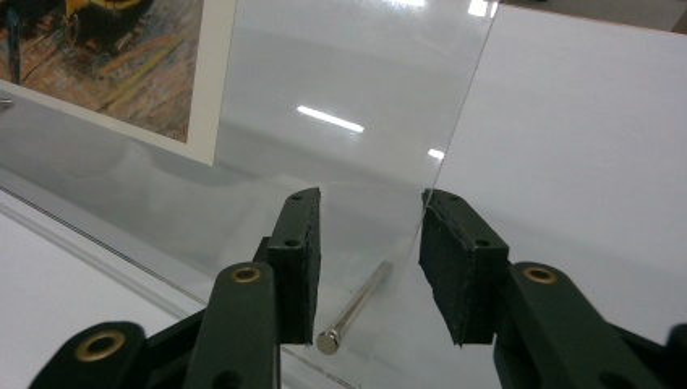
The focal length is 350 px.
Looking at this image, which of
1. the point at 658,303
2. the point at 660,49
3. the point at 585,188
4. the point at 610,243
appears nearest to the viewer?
the point at 658,303

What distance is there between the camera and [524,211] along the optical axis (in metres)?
0.20

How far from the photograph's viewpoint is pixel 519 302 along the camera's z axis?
6.5cm

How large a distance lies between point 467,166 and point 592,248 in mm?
79

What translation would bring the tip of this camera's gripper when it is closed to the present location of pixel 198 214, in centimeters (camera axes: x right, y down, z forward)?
(-9.1, 0.5, 8.8)

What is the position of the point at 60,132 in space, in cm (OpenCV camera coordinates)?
(-19.6, -4.3, 24.3)

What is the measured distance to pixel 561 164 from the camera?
0.22 m

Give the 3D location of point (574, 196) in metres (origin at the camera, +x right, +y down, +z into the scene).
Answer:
(0.134, 0.002, 0.202)

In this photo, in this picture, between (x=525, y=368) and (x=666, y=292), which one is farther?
(x=666, y=292)

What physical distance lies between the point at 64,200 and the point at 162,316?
109 mm

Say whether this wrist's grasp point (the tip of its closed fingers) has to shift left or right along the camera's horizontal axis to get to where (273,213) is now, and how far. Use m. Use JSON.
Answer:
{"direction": "left", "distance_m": 0.048}

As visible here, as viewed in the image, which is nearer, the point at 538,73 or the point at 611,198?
the point at 611,198

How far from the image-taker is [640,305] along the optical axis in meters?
0.16

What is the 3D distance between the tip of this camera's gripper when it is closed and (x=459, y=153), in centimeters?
13.6

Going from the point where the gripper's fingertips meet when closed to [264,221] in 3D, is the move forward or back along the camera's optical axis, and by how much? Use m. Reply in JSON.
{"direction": "forward", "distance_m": 0.083}

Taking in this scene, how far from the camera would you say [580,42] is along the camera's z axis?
315mm

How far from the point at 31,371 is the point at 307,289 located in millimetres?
149

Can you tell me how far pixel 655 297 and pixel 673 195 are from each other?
0.08m

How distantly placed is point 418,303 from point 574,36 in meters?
0.31

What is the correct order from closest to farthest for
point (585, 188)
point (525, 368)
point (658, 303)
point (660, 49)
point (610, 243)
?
point (525, 368), point (658, 303), point (610, 243), point (585, 188), point (660, 49)

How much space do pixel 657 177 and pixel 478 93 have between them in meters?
0.12

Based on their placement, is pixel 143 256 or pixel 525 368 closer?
pixel 525 368

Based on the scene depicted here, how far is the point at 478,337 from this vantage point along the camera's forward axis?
0.08 metres

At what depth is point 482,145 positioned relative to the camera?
231mm

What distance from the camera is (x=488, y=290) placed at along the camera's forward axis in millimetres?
75

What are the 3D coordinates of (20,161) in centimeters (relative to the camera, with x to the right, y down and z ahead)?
(-21.1, -2.1, 22.9)

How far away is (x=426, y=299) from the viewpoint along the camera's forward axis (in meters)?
0.16
